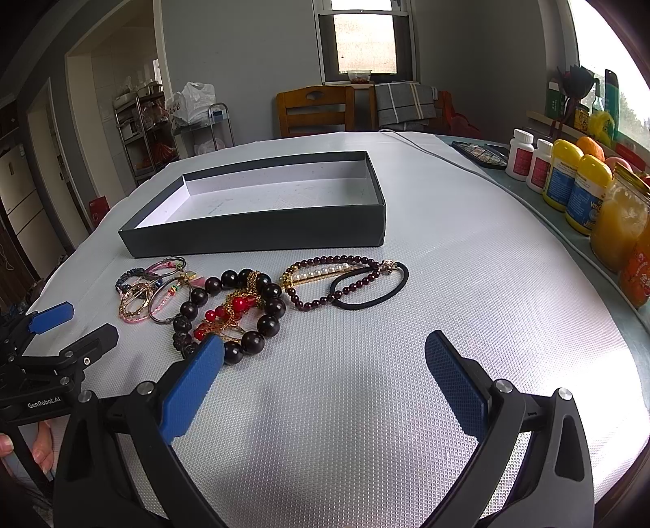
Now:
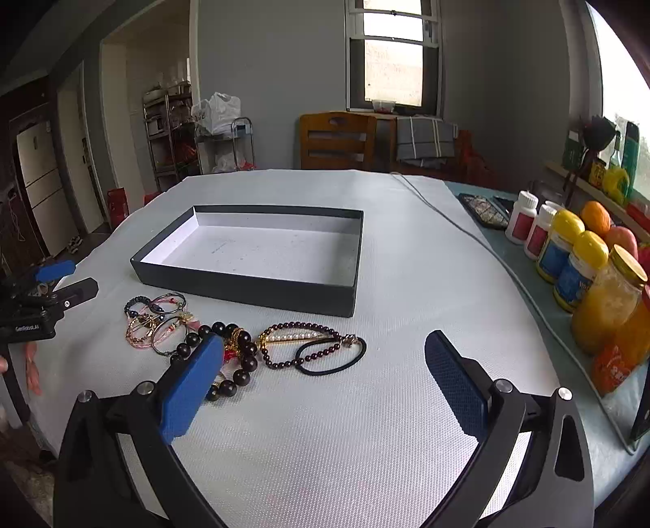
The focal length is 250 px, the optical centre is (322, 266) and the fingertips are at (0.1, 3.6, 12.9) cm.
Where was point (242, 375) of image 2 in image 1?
[269, 322]
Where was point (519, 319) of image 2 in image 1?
[543, 239]
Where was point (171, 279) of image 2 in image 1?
[167, 240]
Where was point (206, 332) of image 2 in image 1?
[214, 285]
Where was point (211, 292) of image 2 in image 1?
[214, 246]
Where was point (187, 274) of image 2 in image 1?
[185, 227]
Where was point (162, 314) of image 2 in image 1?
[159, 278]
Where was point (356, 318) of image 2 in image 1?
[387, 246]
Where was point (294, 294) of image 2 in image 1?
[316, 224]
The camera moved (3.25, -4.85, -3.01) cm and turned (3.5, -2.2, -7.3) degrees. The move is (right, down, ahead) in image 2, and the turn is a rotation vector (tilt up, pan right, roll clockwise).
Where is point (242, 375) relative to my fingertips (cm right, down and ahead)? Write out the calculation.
Match in image 1: (269, 322)
Lens distortion: too large to triangulate
Depth by eye: about 18.0 cm
Right of the camera: about -6.4 cm
Down from the camera: about 8.8 cm
Offset = (right, down, depth) - fingertips = (-6.4, 8.8, 18.0) - (0.1, 3.6, 12.9) = (-6.5, 5.2, 5.1) cm
Would closing now pinch that exact spot? no
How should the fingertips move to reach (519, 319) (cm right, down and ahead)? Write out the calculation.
Match in image 1: (543, 239)
Lens distortion: too large to triangulate
Depth by eye: about 22.6 cm
Right of the camera: about 23.7 cm
Down from the camera: about 6.4 cm
Offset = (right, down, depth) - fingertips = (23.7, 6.4, 22.6) - (0.1, 3.6, 12.9) = (23.6, 2.8, 9.7) cm
Would closing now pinch that exact spot? no
